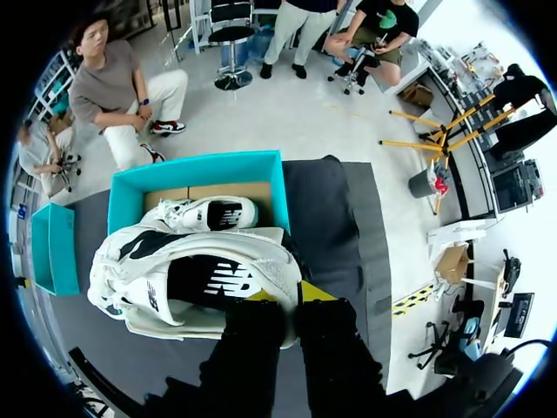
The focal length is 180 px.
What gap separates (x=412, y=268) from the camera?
1361mm

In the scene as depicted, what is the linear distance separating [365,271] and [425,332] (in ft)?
6.121

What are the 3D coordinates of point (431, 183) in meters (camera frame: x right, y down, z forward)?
(1.188, -0.265, 1.220)

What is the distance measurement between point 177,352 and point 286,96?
73.45 inches

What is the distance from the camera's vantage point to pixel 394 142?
4.729 ft

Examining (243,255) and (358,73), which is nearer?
(243,255)

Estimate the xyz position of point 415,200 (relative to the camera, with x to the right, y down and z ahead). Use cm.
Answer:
(120.7, -13.3, 149.8)

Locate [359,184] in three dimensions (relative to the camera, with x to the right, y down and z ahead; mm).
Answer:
(196, -87, 501)

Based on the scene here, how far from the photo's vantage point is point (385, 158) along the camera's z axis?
4.949 ft

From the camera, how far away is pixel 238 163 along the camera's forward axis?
327 millimetres

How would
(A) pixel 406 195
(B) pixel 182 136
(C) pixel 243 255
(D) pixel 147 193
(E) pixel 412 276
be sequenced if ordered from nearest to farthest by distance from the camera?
(C) pixel 243 255
(D) pixel 147 193
(B) pixel 182 136
(E) pixel 412 276
(A) pixel 406 195

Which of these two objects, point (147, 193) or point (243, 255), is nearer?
point (243, 255)

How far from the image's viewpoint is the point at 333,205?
1.541 feet

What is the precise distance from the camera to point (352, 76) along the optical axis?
1.478 meters

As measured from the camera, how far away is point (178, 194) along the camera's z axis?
389mm

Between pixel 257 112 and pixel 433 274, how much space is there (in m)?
2.313

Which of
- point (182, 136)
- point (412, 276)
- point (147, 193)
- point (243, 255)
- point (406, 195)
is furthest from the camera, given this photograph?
point (406, 195)

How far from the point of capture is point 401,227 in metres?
1.404

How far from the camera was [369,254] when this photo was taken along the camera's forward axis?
46.9cm

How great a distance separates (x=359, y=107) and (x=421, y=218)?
129.0 centimetres

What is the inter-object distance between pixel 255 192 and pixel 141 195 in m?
0.314

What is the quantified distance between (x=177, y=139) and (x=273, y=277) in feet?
5.161
